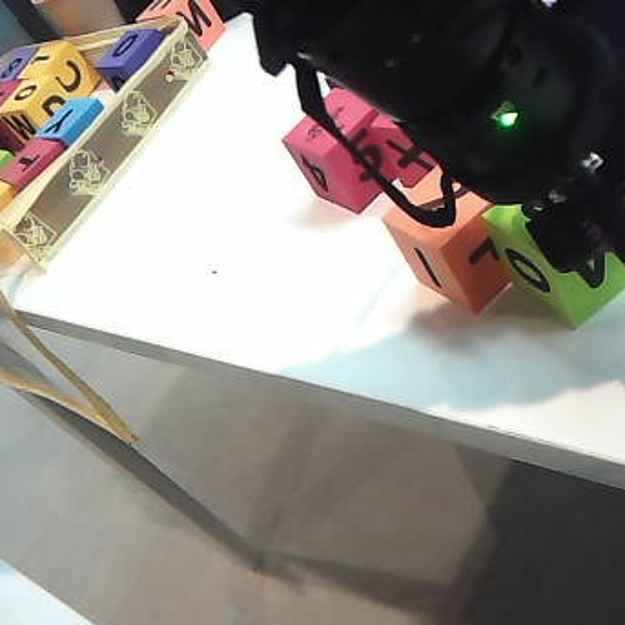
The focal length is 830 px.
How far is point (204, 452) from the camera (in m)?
1.569
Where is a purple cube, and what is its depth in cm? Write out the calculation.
Position in the image: (121, 62)
Endpoints: (105, 77), (153, 29)
Span in pixels = √((153 - 105)² + (77 - 29)²) = 68 px
Real span ≈ 6.1 cm
Depth = focal length × real span / span in pixels = 830 × 6.1 / 68 = 74.5 cm
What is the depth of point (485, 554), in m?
1.183
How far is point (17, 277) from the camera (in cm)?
69.5
